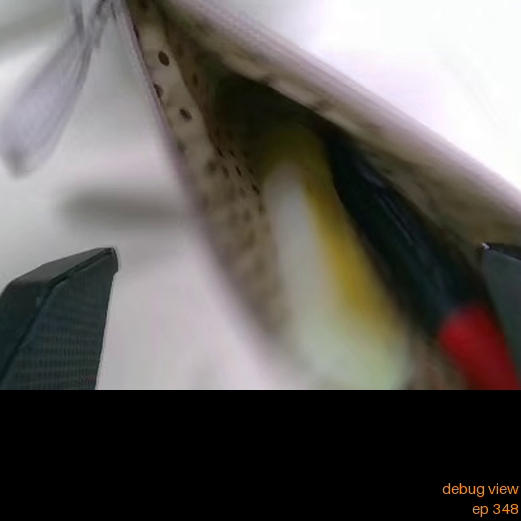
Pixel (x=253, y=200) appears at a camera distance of 18.0 centimetres.
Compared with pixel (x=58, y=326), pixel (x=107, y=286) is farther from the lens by 2.4 centimetres.
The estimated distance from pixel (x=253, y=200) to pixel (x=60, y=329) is 11.2 centimetres.
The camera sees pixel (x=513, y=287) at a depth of 8.9 centimetres.
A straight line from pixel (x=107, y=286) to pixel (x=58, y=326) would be 2.4 centimetres long.
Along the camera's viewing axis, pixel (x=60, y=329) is 7.2 centimetres out.
